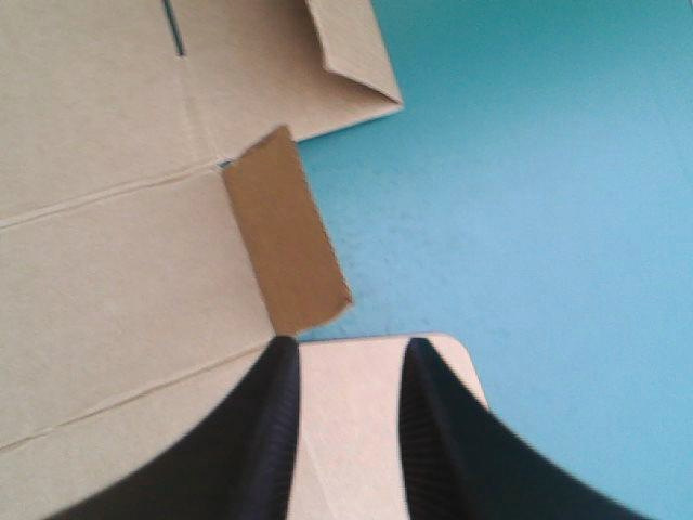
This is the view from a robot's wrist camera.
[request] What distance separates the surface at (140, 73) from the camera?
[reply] 10.8 inches
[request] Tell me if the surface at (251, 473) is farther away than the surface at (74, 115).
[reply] No
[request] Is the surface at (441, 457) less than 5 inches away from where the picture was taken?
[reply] Yes
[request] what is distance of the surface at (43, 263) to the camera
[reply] 10.0 inches
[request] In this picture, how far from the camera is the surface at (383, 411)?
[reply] 11.2 inches
